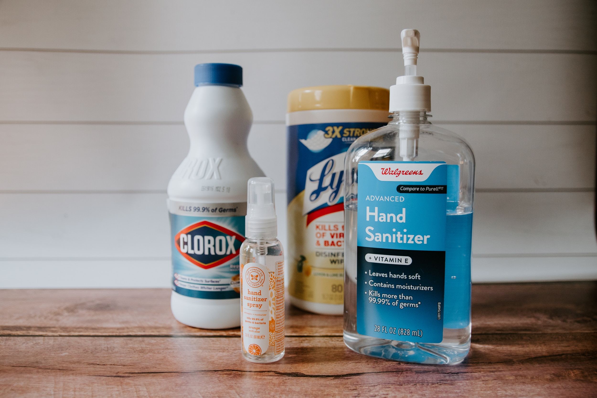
which nearer the blue bottle cap at (218, 74) or the point at (72, 273) = The blue bottle cap at (218, 74).
true distance the yellow plastic lid at (339, 98) to the spray pump nozzle at (410, 96) = 9.1 centimeters.
distance from the white plastic bottle at (210, 201) to the lysol wipes canister at (323, 185) = 11.3 centimeters.
shallower of the spray pump nozzle at (410, 96) and the yellow plastic lid at (339, 98) = The spray pump nozzle.
